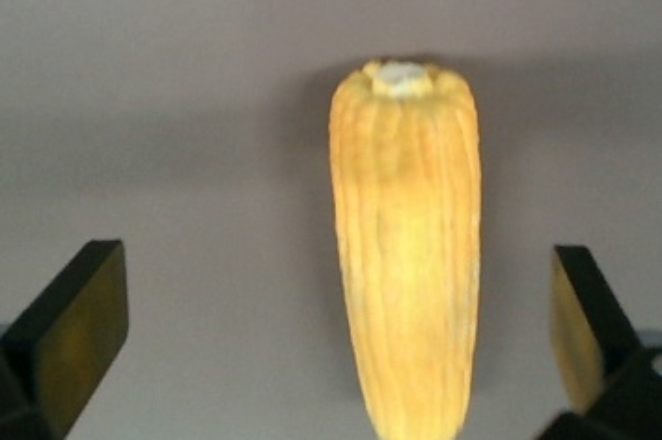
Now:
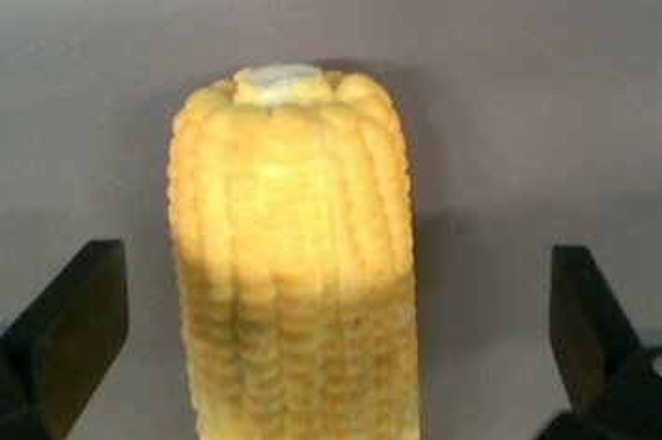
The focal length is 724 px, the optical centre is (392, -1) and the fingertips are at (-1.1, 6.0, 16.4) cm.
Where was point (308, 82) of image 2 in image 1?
[419, 80]
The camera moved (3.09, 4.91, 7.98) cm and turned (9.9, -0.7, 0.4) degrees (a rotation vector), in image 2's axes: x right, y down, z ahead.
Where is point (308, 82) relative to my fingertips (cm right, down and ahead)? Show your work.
Match in image 1: (419, 80)
Lens distortion: small
Corrected for the turn = (419, 80) rotated by (-9.9, 0.7, -0.4) degrees = (430, 210)
Shift in y = 210 - 82 = 128 px
Pixels from centre = 210 - (-1) = 211 px
Depth = (focal length * move down - pixels from centre * move ahead) / shift = (724 * 4.91 - 211 * 7.98) / 128 = (3554.84 - 1683.78) / 128 = 1871.06 / 128 = 14.6 cm
Right of the camera = (x - centre x) * depth / focal length = (308 - 392) * 14.6 / 724 = -1.7 cm
Down from the camera = (y - centre y) * depth / focal length = (82 - (-1)) * 14.6 / 724 = 1.7 cm
Offset = (right, down, depth) - fingertips = (-1.7, 1.7, 14.6) - (-1.1, 6.0, 16.4) = (-0.6, -4.3, -1.8) cm
If I closed now, would that point be between the fingertips? no
